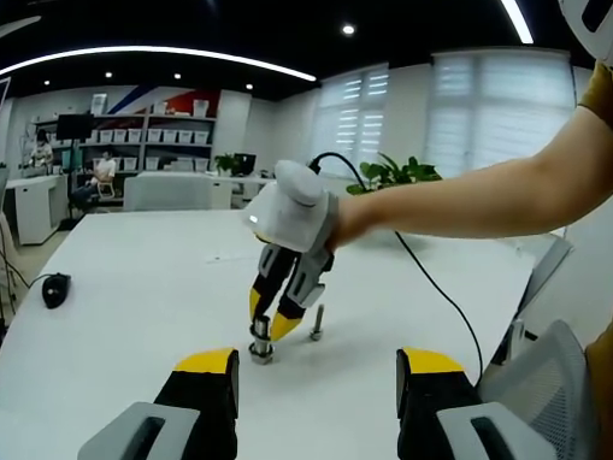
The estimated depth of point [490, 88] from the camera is 187.0 centimeters.
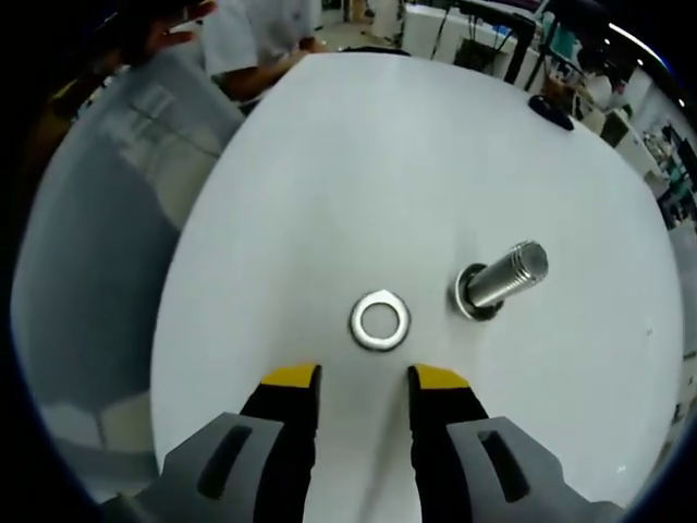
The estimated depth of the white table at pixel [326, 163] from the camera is 17.7 centimeters.
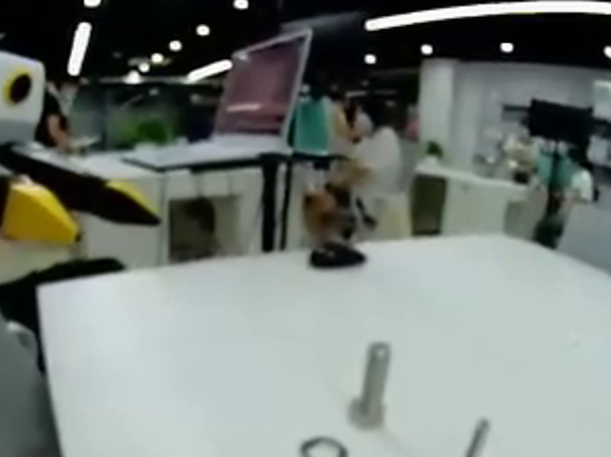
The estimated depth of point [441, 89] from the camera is 512.2 centimeters.
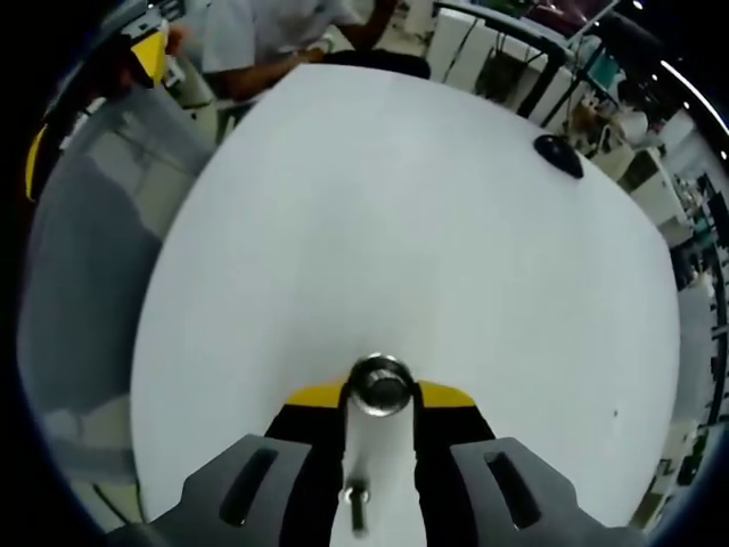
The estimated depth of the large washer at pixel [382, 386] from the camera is 10.4 centimeters.
